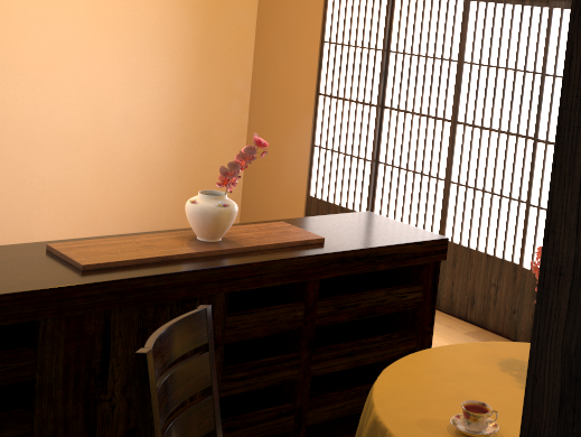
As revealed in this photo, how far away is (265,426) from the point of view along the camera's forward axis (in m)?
3.69

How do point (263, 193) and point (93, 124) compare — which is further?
point (263, 193)

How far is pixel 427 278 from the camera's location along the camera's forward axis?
13.3 feet

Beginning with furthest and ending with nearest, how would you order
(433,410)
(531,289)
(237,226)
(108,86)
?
(108,86), (531,289), (237,226), (433,410)

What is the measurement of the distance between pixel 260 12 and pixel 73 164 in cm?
186

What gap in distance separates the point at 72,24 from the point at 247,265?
384cm

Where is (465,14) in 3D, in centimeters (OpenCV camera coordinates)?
(108, -126, 602)

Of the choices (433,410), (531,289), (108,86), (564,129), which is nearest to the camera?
(564,129)

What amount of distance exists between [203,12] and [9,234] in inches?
83.1

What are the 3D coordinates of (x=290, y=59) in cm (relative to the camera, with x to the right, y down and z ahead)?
(0, -118, 735)

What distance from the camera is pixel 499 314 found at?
601cm

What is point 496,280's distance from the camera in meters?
6.01

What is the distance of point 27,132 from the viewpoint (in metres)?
6.72

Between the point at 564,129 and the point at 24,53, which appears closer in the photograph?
the point at 564,129

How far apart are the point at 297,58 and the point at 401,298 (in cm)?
364

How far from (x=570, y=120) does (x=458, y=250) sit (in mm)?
5480

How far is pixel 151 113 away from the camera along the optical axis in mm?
7276

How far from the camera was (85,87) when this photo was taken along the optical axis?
690cm

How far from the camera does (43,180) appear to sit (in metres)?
6.88

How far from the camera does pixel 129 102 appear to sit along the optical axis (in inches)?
281

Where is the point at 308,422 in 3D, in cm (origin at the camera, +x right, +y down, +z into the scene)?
(7, 76, 382)

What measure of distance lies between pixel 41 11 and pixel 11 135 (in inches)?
33.2

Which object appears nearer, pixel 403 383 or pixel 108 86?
pixel 403 383
